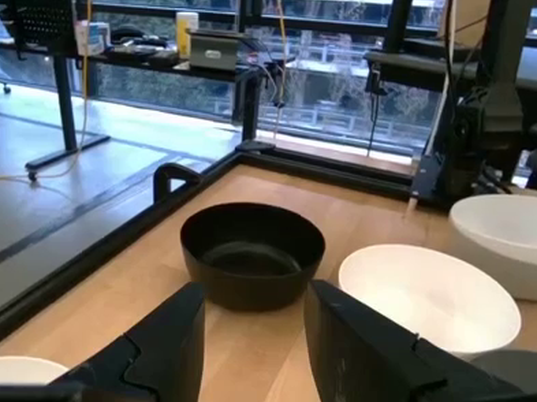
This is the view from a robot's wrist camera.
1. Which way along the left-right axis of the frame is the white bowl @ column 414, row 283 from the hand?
Right
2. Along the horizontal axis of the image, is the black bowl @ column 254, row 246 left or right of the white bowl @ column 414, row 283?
Left
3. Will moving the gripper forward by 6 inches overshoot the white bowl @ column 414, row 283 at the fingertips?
Nope
